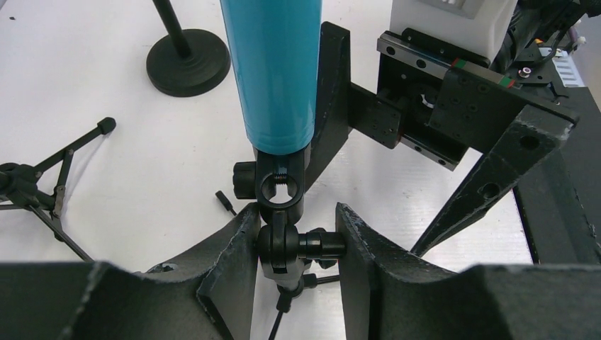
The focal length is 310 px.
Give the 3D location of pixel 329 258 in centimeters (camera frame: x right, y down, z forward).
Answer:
(1.0, 3.4, 12.4)

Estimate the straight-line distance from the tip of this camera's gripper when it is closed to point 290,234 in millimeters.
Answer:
28

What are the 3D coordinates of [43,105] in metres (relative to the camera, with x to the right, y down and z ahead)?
(-0.328, -0.085, 0.381)

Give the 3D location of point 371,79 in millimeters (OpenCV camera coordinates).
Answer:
(88, -122, 399)

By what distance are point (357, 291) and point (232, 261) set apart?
0.039m

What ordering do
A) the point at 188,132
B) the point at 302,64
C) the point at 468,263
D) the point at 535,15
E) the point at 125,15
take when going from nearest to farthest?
1. the point at 302,64
2. the point at 535,15
3. the point at 468,263
4. the point at 188,132
5. the point at 125,15

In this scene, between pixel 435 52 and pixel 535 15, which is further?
pixel 535 15

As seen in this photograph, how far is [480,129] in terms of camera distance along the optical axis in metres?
0.168

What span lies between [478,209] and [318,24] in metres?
0.129

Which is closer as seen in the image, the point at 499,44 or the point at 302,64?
the point at 302,64

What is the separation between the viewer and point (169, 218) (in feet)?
1.050

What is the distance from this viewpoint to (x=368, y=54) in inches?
16.44

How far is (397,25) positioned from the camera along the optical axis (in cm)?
17.4

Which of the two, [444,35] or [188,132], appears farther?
[188,132]

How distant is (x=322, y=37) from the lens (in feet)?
0.609

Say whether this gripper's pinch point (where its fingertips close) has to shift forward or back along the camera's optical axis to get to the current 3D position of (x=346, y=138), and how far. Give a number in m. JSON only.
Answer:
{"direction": "forward", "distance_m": 0.108}

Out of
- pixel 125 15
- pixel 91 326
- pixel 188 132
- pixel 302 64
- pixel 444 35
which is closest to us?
pixel 91 326

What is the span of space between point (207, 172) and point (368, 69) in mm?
245

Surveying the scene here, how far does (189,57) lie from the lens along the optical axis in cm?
38.9

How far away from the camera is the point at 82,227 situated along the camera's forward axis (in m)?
0.316

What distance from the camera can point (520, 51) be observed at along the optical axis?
0.672ft

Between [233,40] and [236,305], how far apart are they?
0.085 metres

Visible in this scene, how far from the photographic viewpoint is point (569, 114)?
0.429ft

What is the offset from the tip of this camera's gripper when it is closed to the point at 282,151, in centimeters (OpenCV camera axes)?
(-0.8, -2.8, -1.2)

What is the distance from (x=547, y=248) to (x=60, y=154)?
1.648 ft

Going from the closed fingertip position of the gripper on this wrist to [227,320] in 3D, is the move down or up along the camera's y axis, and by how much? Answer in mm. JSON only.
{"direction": "down", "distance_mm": 17}

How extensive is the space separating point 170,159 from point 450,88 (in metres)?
0.298
